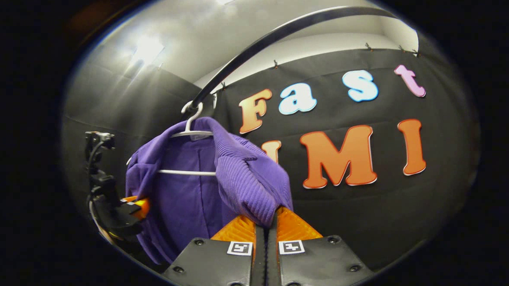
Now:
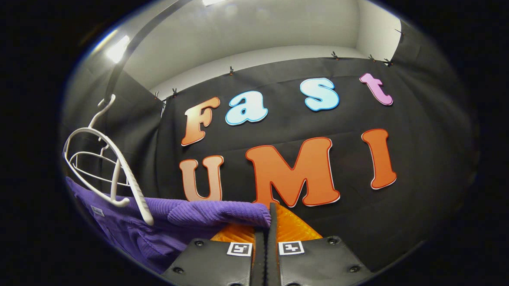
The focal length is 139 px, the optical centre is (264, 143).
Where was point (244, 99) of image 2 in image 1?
[293, 91]
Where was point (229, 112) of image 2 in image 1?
[281, 103]
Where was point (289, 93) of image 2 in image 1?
[333, 85]
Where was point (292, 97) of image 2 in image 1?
[336, 89]
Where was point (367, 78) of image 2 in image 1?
[401, 70]
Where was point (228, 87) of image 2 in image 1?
[276, 80]
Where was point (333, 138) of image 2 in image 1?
[373, 126]
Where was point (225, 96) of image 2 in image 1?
[276, 88]
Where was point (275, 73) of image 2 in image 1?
[318, 65]
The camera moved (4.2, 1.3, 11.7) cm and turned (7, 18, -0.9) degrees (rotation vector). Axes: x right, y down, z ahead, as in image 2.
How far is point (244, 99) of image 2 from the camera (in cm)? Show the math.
Same point in image 1: (293, 91)
Lens distortion: too large to triangulate
Estimated depth ≈ 74.2 cm
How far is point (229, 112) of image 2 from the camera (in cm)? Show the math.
Same point in image 1: (281, 103)
Lens distortion: too large to triangulate
Estimated depth ≈ 73.5 cm
